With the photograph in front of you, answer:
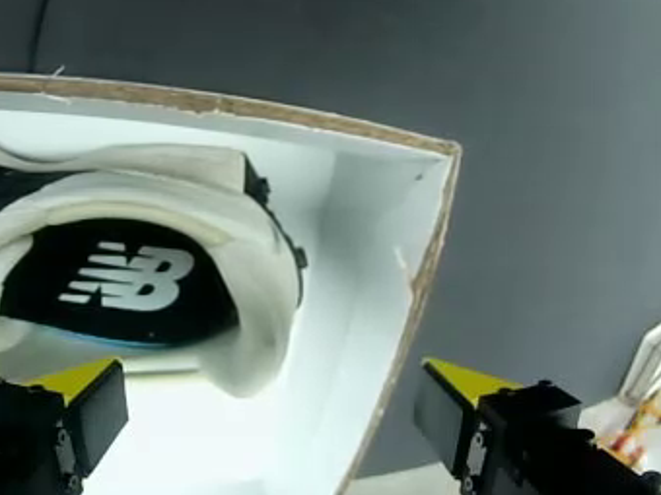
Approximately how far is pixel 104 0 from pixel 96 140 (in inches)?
2.90

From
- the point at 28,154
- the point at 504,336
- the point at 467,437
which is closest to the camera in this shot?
the point at 467,437

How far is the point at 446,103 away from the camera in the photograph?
24.4 cm

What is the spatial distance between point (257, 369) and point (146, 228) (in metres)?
0.081

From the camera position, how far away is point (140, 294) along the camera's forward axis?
16.0 cm

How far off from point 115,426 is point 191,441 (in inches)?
7.81

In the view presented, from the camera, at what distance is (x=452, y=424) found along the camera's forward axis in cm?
9.3

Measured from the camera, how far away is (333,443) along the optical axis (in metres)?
0.199

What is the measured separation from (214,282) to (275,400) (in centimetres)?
14.2

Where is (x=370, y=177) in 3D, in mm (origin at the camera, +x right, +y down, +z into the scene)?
(18, -31, 185)

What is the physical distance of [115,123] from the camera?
0.176 meters

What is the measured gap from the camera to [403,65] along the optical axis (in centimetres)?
22.5

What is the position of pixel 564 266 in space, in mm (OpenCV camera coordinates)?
(229, 23, 354)

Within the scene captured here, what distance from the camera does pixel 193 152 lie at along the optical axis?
192 millimetres

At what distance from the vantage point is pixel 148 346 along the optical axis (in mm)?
150

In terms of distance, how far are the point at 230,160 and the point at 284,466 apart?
211 millimetres

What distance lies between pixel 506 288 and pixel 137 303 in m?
0.286

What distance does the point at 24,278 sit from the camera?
0.144m

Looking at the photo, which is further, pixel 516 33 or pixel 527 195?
pixel 527 195

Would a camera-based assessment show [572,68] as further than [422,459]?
No

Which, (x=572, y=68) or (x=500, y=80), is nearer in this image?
(x=500, y=80)

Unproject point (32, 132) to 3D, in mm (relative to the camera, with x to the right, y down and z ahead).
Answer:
(-149, -56, 161)

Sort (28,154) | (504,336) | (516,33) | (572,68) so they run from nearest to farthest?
(28,154) → (516,33) → (572,68) → (504,336)
